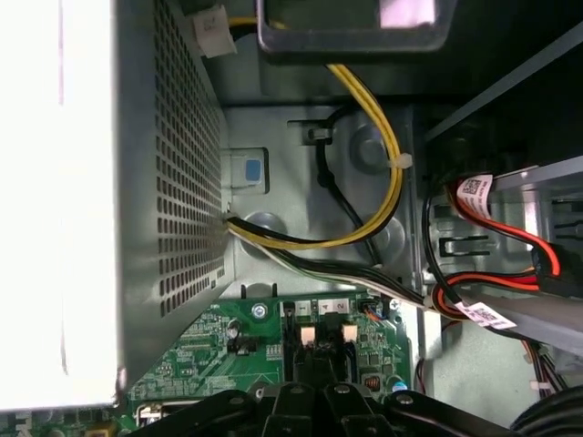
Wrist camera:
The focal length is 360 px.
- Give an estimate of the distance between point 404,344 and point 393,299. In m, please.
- 0.026 meters
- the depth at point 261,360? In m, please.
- 0.191 meters
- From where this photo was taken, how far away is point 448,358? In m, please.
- 0.212 meters
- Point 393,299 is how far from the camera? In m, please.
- 0.193 meters
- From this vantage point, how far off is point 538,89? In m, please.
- 0.117 meters
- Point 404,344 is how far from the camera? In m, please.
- 0.195 meters
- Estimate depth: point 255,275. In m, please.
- 0.203 meters
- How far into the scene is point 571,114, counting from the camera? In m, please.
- 0.105 meters
